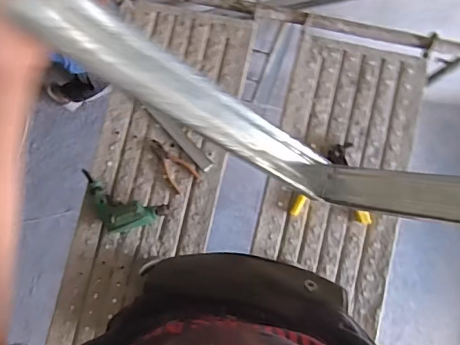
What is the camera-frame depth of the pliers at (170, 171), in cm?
152.3
